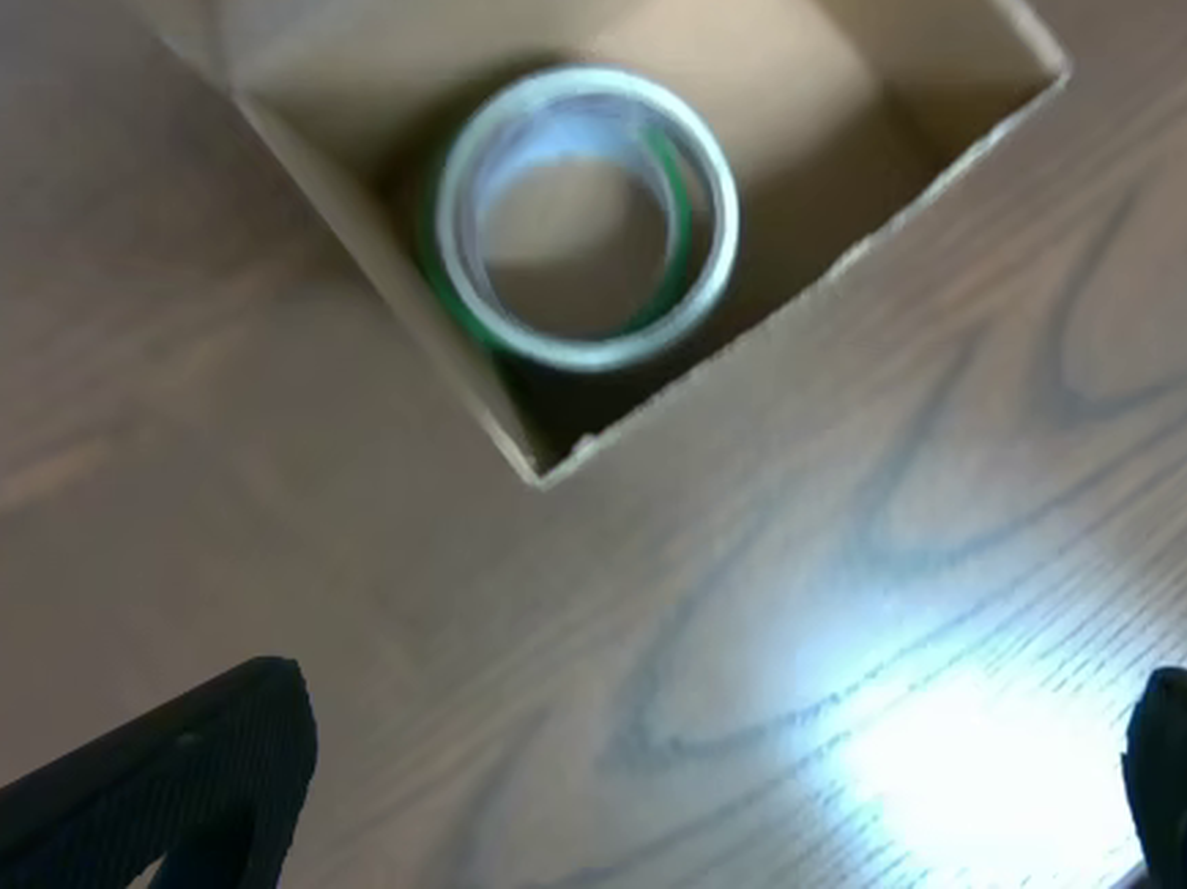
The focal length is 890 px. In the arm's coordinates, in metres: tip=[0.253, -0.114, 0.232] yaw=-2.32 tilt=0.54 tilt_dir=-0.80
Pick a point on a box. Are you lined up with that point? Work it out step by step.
Box: pixel (827, 17)
Going straight down, the gripper lands at: (689, 537)
Offset right in the picture ≈ 0.053 m
Offset up in the picture ≈ 0.203 m
Picture right, in the arm's axes = (cos(yaw), sin(yaw)) = (cos(-2.32), sin(-2.32)) = (-0.681, -0.732)
Picture up, in the arm's axes = (-sin(yaw), cos(yaw)) = (0.732, -0.681)
Move = offset right × picture right + offset up × picture up = 0.053 × (-0.681, -0.732) + 0.203 × (0.732, -0.681) = (0.113, -0.177) m
Goal = tip + move = (0.253, -0.114) + (0.113, -0.177) = (0.366, -0.291) m
Distance to move = √(0.113² + (-0.177)²) = 0.210 m
Lined up (within 0.02 m)? 0.210 ≥ 0.02, so no
